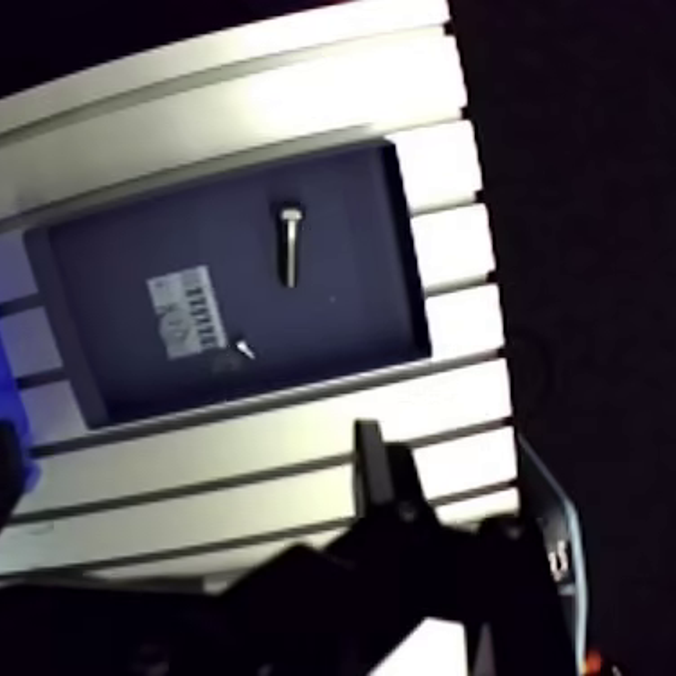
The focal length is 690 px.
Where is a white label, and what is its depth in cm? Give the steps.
Pixel: (180, 290)
Endpoints: (176, 271), (197, 353)
Size in the image = √((197 − 176)² + (353 − 271)²) = 85 px
True size ≈ 5.0 cm
Depth = focal length × true size ÷ size in the image = 690 × 5.0 ÷ 85 = 40.6 cm
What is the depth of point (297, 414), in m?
0.434
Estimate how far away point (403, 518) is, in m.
0.120
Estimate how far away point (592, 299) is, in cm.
143.3
